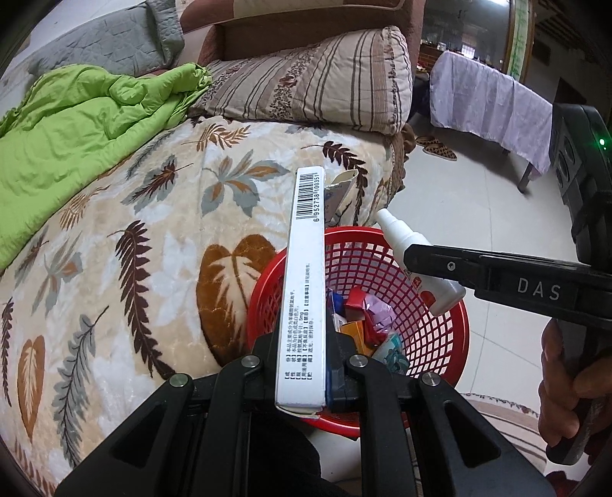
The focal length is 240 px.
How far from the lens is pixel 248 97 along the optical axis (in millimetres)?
491

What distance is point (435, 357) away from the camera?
205 millimetres

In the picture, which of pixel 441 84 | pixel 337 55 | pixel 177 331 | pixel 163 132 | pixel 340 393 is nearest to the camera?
pixel 340 393

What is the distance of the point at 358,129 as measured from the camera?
44.3cm

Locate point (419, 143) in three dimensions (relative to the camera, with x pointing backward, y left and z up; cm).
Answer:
(-139.2, -81.1, 79.1)

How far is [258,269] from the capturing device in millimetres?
246

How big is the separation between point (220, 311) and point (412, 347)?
226mm

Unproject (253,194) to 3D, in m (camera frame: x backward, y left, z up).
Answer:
(-0.309, 0.070, 0.083)

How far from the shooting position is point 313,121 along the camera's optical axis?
0.468 metres

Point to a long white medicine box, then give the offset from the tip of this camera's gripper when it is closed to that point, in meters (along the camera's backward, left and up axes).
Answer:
[306, 283], offset (0.052, -0.001, 0.025)

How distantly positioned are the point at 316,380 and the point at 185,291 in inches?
7.76

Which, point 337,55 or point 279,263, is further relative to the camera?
point 337,55

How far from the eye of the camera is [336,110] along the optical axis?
0.409 meters

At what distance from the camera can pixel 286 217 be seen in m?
0.290

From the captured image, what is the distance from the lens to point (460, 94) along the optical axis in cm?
106.3

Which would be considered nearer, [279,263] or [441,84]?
[279,263]

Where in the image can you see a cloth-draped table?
(493, 95)

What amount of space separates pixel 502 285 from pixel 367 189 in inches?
13.80

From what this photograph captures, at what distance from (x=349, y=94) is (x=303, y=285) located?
0.466 meters
